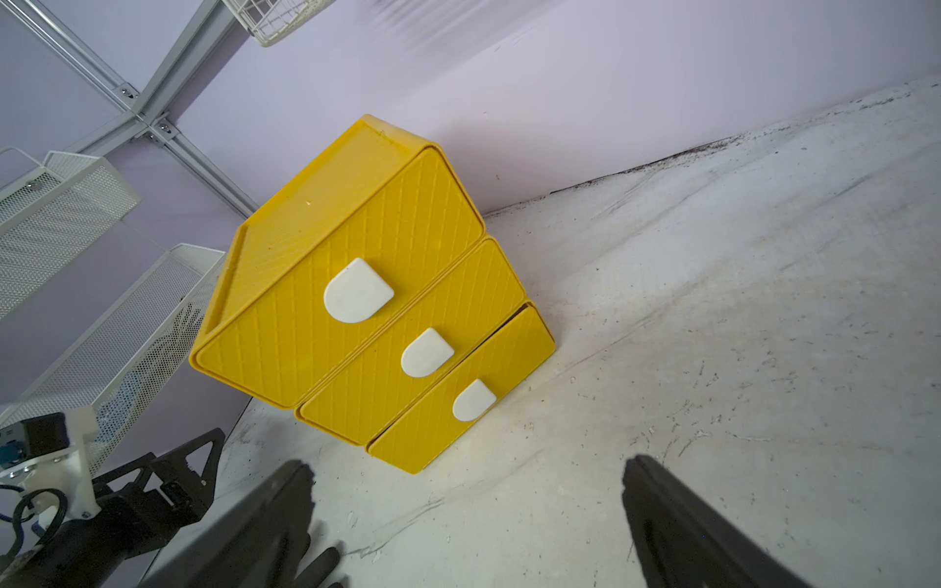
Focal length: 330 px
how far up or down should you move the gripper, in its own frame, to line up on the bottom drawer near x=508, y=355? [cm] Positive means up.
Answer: -9.7
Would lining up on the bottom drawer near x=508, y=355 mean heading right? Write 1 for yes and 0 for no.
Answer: 1
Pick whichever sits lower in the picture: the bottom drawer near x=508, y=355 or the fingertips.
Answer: the fingertips
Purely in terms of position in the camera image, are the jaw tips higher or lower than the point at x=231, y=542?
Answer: higher
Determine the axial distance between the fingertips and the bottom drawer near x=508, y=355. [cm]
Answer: 17.8
